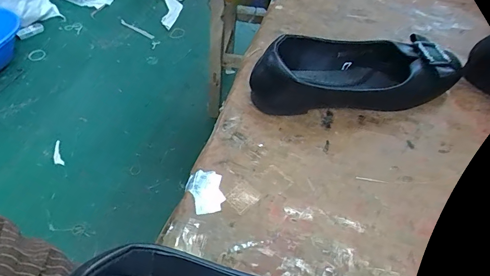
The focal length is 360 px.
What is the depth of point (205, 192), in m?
0.306
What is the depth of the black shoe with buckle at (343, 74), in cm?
37.6
